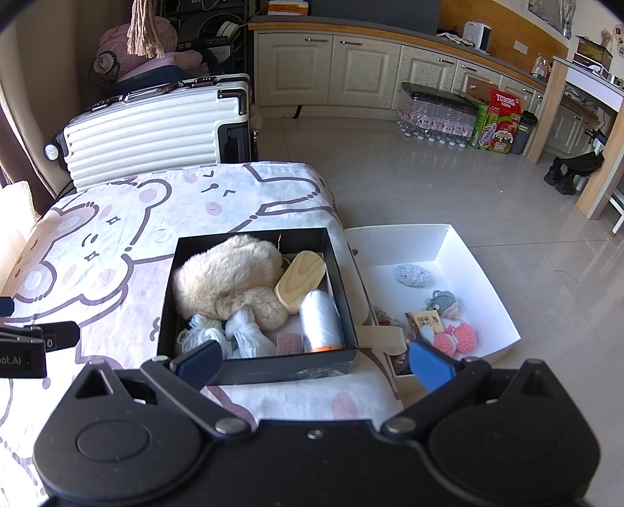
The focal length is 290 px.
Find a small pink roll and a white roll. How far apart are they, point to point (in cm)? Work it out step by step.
Small pink roll: at (289, 341), depth ≈ 30.3 cm
White roll: at (320, 320), depth ≈ 32.0 cm
Offset across the image ≈ 3.9 cm
Depth offset = 32.0 - 30.3 = 1.7 cm
Distance = sqrt(offset across the image^2 + depth offset^2) = sqrt(3.9^2 + 1.7^2) = 4.3 cm
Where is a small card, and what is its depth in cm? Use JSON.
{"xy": [423, 321], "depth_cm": 54.5}
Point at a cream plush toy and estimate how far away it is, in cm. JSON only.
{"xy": [230, 277], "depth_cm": 31.3}
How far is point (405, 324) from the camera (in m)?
0.548
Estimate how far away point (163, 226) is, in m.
0.468
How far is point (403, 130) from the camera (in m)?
1.301
